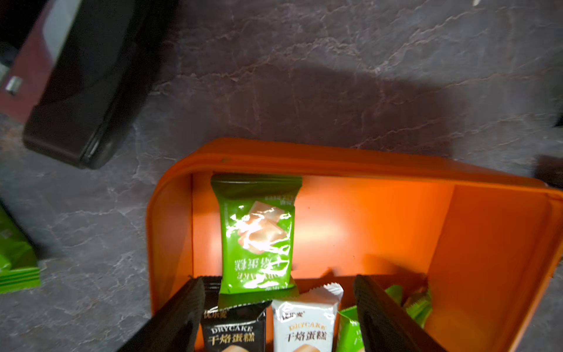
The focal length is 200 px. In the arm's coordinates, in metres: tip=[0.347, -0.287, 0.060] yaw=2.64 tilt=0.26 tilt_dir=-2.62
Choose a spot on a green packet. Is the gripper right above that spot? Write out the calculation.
Green packet: pixel (257, 198)
Going straight down, the gripper lands at: (273, 250)
Offset right in the image ≈ -0.009 m
Offset up in the image ≈ 0.033 m
Image right, in the arm's axes = (cos(yaw), sin(yaw)) = (cos(2.64), sin(2.64)) = (-0.877, 0.481)
Image up, in the arm's axes = (-sin(yaw), cos(yaw)) = (-0.481, -0.877)
Move = offset right × image right + offset up × image up = -0.009 × (-0.877, 0.481) + 0.033 × (-0.481, -0.877) = (-0.008, -0.033) m
Goal = tip + move = (0.347, -0.287) + (-0.008, -0.033) = (0.339, -0.320) m
Length of the move = √((-0.008)² + (-0.033)²) = 0.034 m
Lined up (within 0.02 m)? 0.034 ≥ 0.02, so no
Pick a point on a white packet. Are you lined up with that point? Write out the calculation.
White packet: pixel (303, 314)
Going straight down, the gripper lands at: (273, 250)
Offset right in the image ≈ 0.021 m
Offset up in the image ≈ -0.053 m
Image right, in the arm's axes = (cos(yaw), sin(yaw)) = (cos(2.64), sin(2.64)) = (-0.877, 0.481)
Image up, in the arm's axes = (-sin(yaw), cos(yaw)) = (-0.481, -0.877)
Move = offset right × image right + offset up × image up = 0.021 × (-0.877, 0.481) + (-0.053) × (-0.481, -0.877) = (0.007, 0.057) m
Goal = tip + move = (0.347, -0.287) + (0.007, 0.057) = (0.354, -0.230) m
Length of the move = √(0.007² + 0.057²) = 0.057 m
Lined up (within 0.02 m)? 0.057 ≥ 0.02, so no
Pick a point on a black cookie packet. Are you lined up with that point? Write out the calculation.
Black cookie packet: pixel (233, 329)
Going straight down, the gripper lands at: (273, 250)
Offset right in the image ≈ -0.027 m
Offset up in the image ≈ -0.054 m
Image right, in the arm's axes = (cos(yaw), sin(yaw)) = (cos(2.64), sin(2.64)) = (-0.877, 0.481)
Image up, in the arm's axes = (-sin(yaw), cos(yaw)) = (-0.481, -0.877)
Move = offset right × image right + offset up × image up = -0.027 × (-0.877, 0.481) + (-0.054) × (-0.481, -0.877) = (0.050, 0.034) m
Goal = tip + move = (0.347, -0.287) + (0.050, 0.034) = (0.397, -0.253) m
Length of the move = √(0.050² + 0.034²) = 0.060 m
Lined up (within 0.02 m)? 0.060 ≥ 0.02, so no
